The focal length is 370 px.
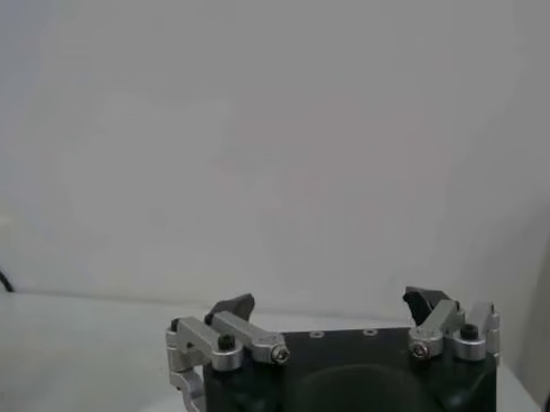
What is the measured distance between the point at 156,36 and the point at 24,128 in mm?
243

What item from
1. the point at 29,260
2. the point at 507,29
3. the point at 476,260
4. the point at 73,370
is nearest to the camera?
the point at 73,370

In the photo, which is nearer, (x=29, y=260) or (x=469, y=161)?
(x=469, y=161)

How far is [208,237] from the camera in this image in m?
0.581

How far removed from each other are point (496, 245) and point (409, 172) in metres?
0.182

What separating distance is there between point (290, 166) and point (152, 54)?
0.249m

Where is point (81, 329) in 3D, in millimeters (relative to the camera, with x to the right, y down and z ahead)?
(-258, 166, 515)

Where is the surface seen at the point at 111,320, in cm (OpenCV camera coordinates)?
(-23.0, 16.3, 54.1)

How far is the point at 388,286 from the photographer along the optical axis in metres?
0.565

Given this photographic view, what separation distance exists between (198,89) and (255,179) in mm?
151

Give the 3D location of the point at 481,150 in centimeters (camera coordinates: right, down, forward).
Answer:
(30.1, -8.1, 51.2)

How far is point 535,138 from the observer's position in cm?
50.0

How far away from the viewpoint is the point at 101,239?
23.64 inches

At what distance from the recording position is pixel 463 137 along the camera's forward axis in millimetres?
511

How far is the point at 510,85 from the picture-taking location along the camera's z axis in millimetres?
490

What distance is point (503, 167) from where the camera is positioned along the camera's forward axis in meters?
0.513

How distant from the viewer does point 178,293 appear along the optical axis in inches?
23.77

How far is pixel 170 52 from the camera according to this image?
53.6cm

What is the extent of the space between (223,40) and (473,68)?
0.350 meters

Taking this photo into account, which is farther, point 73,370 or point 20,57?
point 20,57

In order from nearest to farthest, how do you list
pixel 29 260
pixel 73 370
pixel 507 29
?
pixel 73 370 < pixel 507 29 < pixel 29 260

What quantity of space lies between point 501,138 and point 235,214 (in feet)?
1.336

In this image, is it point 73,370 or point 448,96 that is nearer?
point 73,370
